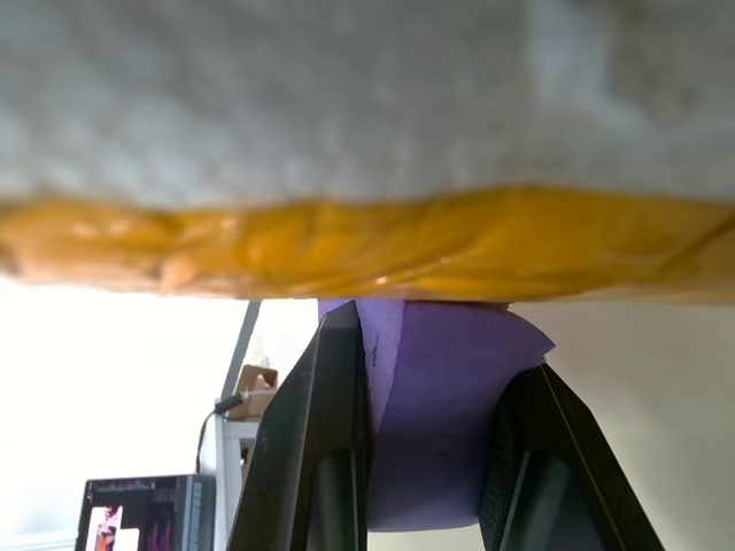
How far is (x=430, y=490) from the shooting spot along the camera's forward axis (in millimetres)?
71

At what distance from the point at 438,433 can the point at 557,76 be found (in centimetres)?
5.0

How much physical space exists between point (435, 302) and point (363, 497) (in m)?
0.029

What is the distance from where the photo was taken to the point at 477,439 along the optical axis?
69 millimetres

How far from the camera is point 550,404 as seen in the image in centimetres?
6.5

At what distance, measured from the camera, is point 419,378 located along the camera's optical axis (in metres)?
0.064

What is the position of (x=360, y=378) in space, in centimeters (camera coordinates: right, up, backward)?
(-0.1, -1.5, -6.9)

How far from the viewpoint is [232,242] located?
0.176 feet

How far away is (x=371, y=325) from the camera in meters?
0.072

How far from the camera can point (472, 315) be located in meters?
0.061

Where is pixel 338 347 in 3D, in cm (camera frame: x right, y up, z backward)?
(-0.5, -1.1, -7.1)

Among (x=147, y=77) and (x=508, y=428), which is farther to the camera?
(x=508, y=428)

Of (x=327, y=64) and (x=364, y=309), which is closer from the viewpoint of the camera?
(x=327, y=64)

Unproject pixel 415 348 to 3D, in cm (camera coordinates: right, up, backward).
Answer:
(0.6, -1.0, -6.2)

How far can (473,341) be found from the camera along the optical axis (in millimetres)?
62

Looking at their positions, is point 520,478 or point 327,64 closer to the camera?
point 327,64

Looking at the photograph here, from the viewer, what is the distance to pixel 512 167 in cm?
4.8

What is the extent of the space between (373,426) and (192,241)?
0.037 meters

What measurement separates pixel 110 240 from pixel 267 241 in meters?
0.018
